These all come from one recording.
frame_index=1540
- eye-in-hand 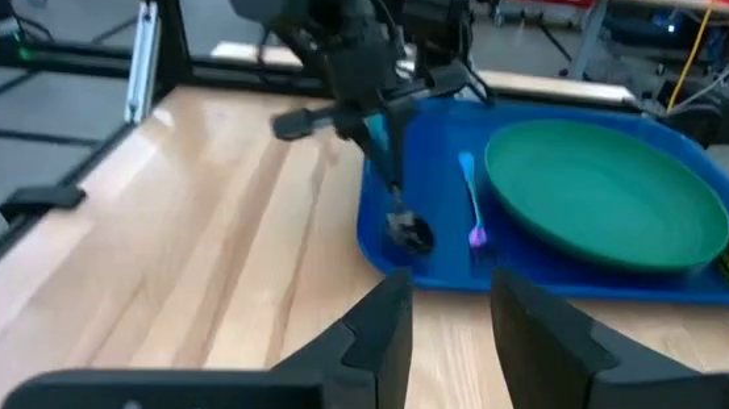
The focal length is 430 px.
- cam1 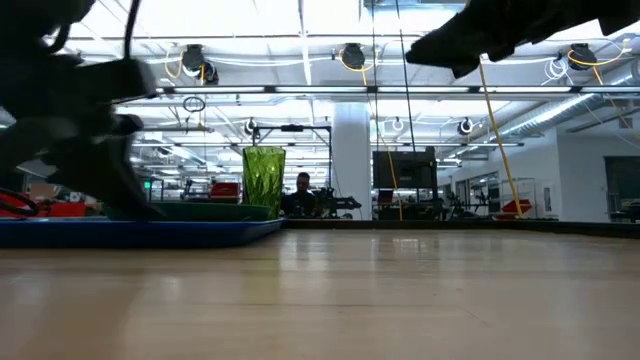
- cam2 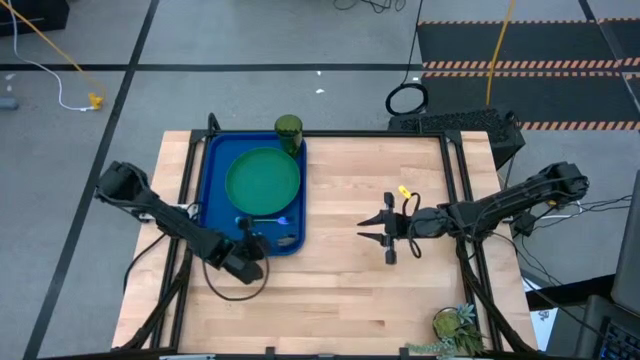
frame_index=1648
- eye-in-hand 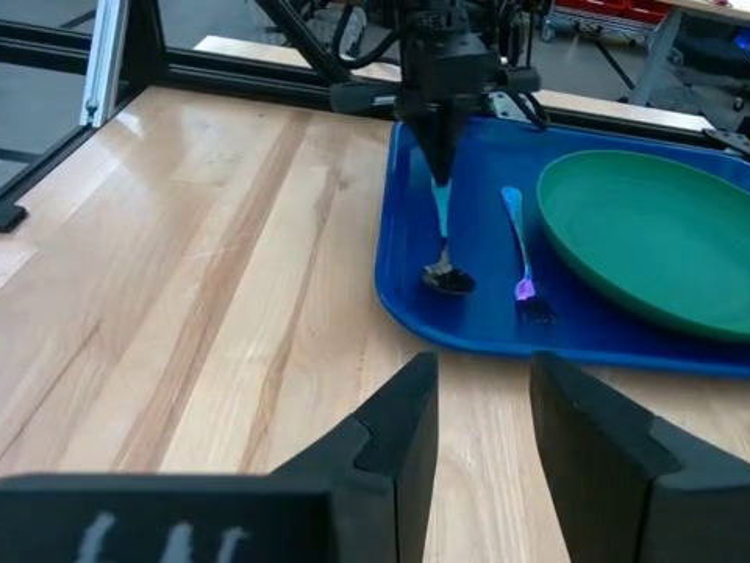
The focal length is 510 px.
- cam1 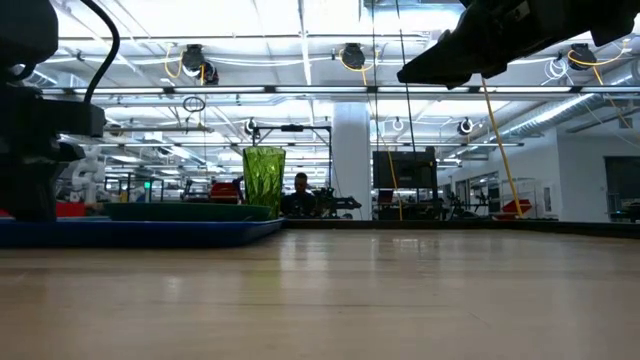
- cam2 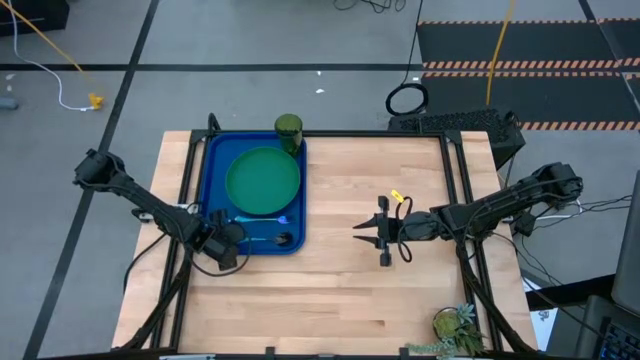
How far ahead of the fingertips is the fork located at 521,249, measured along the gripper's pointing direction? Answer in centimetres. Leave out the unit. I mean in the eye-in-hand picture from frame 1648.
30.4
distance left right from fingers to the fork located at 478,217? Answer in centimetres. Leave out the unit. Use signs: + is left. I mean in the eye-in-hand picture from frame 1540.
-5.8
